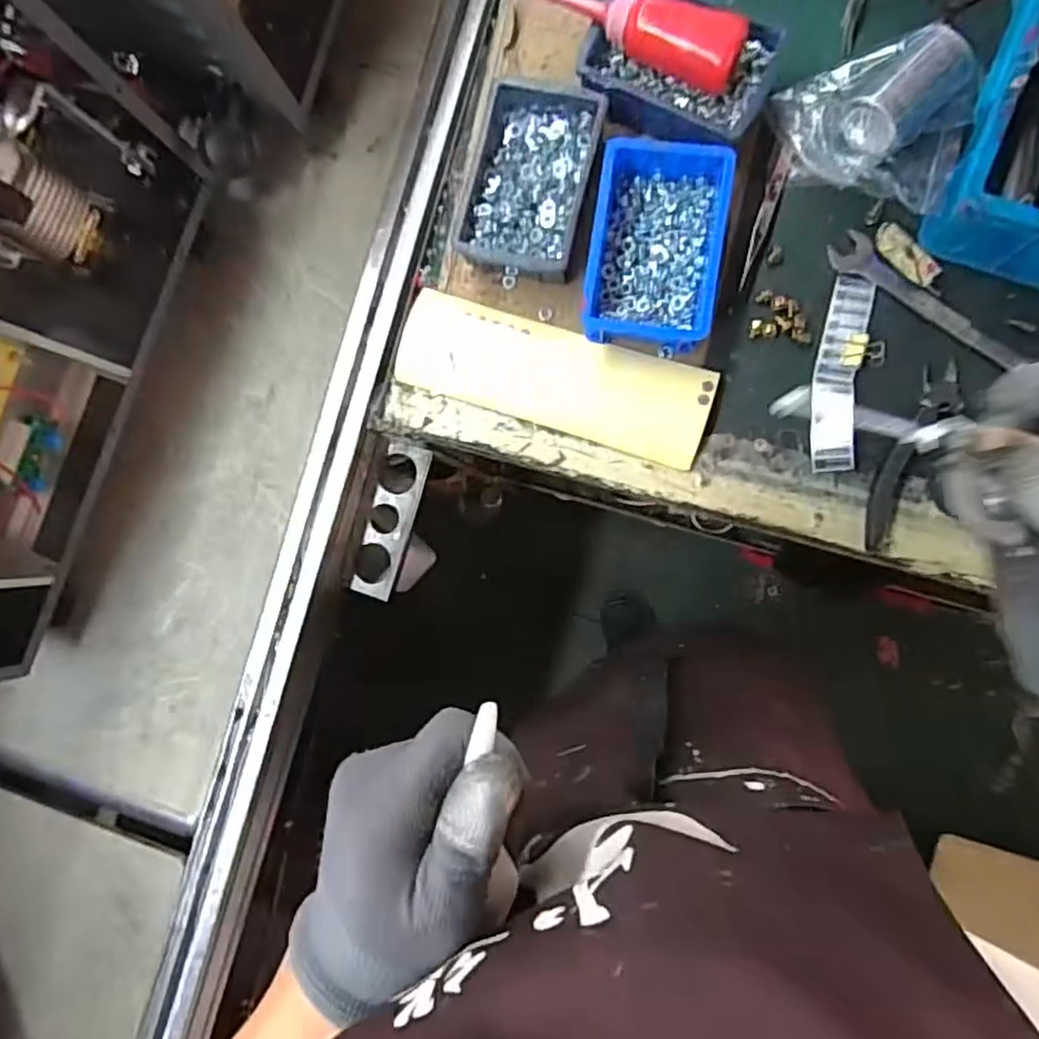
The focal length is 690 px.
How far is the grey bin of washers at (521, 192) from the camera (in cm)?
55.5
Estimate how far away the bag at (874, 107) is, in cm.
52.5
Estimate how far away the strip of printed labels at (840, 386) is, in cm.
54.1
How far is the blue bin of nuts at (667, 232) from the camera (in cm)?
53.8
